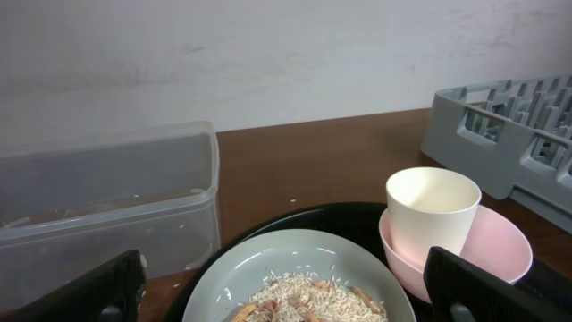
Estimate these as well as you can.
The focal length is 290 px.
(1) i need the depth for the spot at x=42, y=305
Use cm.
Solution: 6.1
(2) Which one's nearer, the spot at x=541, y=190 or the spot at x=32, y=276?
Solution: spot at x=32, y=276
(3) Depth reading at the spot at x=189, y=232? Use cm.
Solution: 27.7
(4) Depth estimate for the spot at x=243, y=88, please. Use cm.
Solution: 59.6
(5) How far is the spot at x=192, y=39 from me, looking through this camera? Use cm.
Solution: 53.6
